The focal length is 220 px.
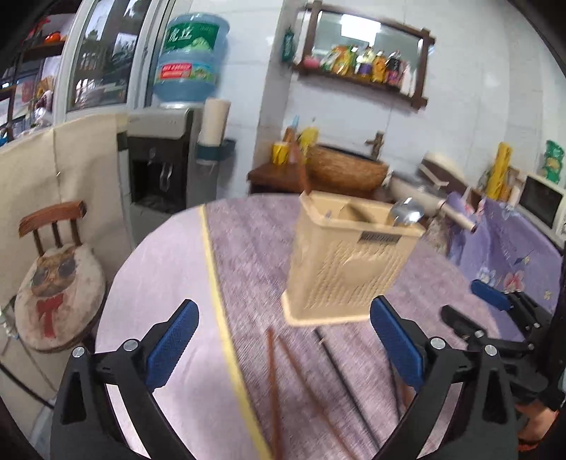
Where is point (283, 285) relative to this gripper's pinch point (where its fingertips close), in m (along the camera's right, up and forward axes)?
(-0.001, -0.038, 0.195)

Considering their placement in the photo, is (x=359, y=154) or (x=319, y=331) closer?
(x=319, y=331)

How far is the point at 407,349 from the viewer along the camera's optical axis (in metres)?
0.07

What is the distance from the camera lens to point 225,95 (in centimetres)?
74.9

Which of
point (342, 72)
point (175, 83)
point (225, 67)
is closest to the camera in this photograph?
point (175, 83)

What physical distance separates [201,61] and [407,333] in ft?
2.87

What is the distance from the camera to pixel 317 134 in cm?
108.1

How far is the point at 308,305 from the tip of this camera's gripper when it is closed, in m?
0.13

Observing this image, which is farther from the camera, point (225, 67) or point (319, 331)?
point (225, 67)

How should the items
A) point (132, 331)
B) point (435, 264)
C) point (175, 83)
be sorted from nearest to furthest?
point (132, 331), point (435, 264), point (175, 83)

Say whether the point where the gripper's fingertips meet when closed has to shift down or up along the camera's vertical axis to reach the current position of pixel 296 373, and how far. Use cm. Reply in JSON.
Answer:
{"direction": "down", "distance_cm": 11.4}

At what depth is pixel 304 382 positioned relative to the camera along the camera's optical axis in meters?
0.20

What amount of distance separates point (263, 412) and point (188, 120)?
0.75 meters

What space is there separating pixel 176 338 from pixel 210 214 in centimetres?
41.8

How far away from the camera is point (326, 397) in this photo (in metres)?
0.18

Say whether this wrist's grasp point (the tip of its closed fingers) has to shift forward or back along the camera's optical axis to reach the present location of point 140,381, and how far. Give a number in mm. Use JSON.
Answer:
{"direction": "back", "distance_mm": 86}

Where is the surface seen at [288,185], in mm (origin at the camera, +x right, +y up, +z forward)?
(18, 203, 824)

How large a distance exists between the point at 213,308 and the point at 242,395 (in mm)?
122

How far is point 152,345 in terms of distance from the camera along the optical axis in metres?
0.06

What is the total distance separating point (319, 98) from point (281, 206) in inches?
32.81

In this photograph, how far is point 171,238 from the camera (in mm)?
365

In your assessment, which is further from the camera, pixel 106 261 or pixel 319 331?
pixel 106 261

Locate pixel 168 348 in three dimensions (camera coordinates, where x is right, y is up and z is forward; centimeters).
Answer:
(-4.6, -4.4, 7.0)

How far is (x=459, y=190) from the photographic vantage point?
0.82 meters

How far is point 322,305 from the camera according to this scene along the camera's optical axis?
253 mm

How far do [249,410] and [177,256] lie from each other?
262mm

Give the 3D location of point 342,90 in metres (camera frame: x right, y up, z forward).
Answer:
(0.320, 0.808, 0.957)
